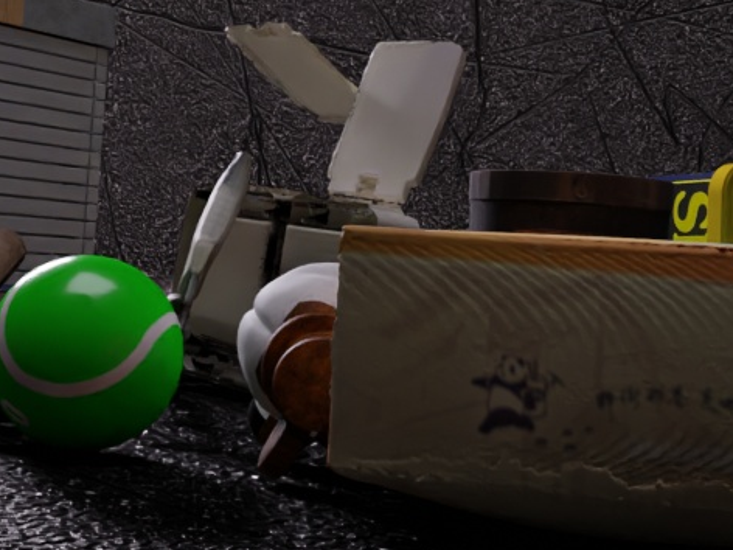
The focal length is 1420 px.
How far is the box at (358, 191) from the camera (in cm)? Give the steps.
Opposite edges: (270, 23), (226, 354)
Actual span ~ 16.0 cm
Apparent span = sqrt((270 - 226)**2 + (354 - 23)**2) = 334 px
Depth = focal length * actual span / apparent span = 1420 * 16.0 / 334 = 68.0 cm
